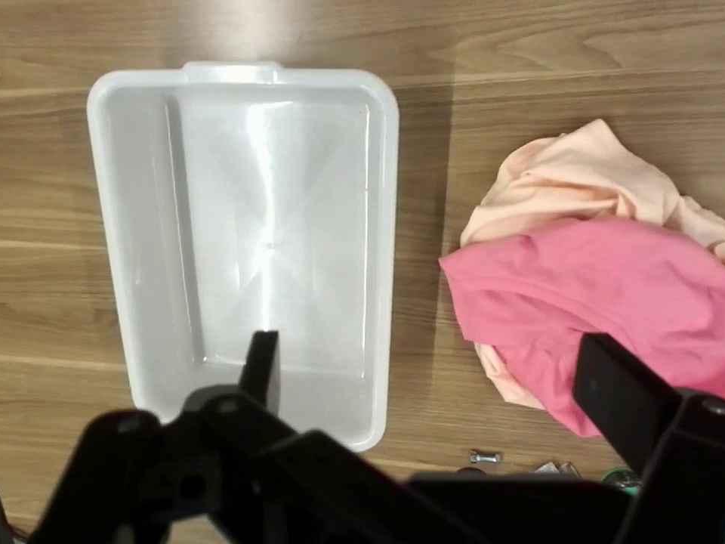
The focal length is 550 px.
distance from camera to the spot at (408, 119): 0.52m.
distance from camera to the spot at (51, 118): 0.57m.
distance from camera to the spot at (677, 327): 0.48m.
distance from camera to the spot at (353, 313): 0.61m.
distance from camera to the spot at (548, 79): 0.49m.
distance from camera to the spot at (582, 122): 0.50m.
